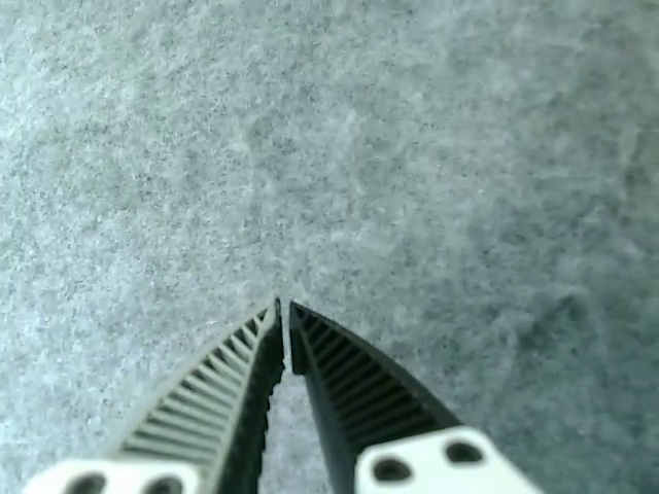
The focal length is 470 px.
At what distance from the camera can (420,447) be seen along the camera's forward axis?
0.074 meters

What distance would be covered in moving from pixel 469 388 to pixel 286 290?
0.206 ft

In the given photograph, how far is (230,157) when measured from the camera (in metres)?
0.160

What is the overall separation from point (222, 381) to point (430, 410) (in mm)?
41

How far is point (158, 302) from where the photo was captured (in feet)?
0.531

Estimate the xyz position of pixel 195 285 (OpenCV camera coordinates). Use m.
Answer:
(-0.043, 0.014, 0.159)

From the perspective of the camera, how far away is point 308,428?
0.477 ft

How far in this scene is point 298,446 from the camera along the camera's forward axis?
0.480ft

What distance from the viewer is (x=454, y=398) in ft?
0.451

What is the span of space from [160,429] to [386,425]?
4.1 cm

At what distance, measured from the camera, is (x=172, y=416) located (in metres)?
0.087

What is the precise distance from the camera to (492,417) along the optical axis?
0.134 meters

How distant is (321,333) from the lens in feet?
0.370

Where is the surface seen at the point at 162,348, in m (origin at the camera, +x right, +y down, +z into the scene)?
(-0.054, 0.035, 0.160)

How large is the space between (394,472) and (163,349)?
109 mm

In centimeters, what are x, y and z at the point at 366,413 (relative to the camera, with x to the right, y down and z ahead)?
(0.9, 3.1, 8.7)
